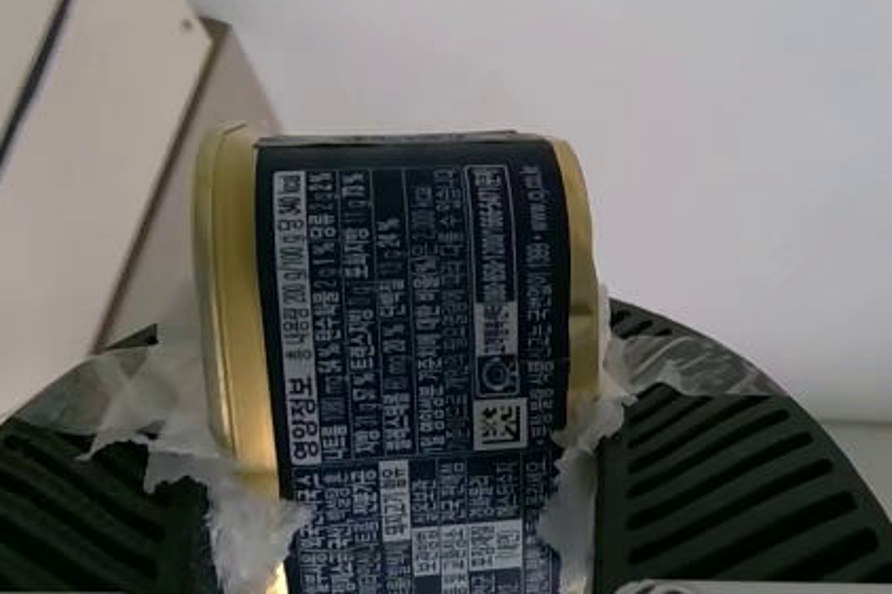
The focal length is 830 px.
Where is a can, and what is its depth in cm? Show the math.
Position in the image: (400, 337)
Opposite edges: (237, 459), (561, 427)
Apparent size = √((561 - 237)² + (459 - 427)²) = 326 px
Physical size ≈ 3.9 cm
Depth = focal length · physical size / apparent size = 830 · 3.9 / 326 = 9.9 cm
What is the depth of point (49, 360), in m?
0.769
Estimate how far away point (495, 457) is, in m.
0.102
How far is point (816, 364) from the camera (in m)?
1.232
